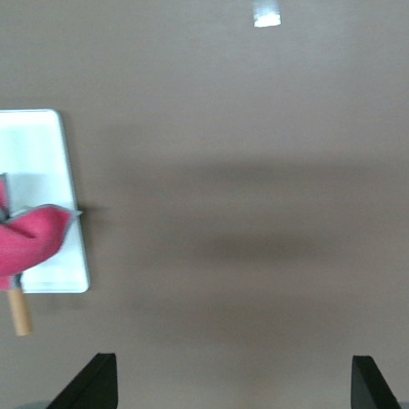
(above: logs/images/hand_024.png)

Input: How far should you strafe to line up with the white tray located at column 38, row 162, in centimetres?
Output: left by 26.5
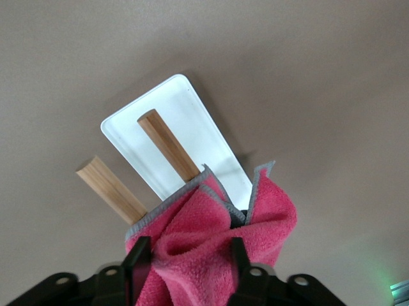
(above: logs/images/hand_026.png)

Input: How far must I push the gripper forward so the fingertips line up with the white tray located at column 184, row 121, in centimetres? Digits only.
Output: 11.3
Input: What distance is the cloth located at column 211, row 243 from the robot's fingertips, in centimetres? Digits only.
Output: 1.6
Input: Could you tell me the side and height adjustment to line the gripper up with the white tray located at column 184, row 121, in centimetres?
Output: left by 1.3 and up by 9.0
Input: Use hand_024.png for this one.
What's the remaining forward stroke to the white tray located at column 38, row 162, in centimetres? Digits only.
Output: 33.1
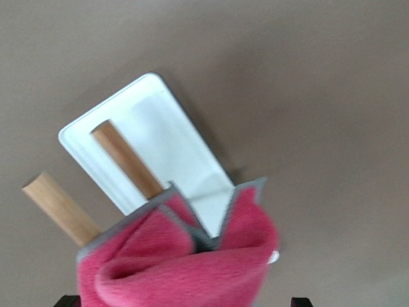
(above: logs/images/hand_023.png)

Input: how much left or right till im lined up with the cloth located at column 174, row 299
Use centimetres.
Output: left by 0.9
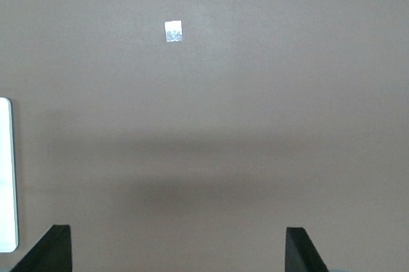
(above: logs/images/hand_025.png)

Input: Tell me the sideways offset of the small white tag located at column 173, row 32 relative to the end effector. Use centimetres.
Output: left by 3.4
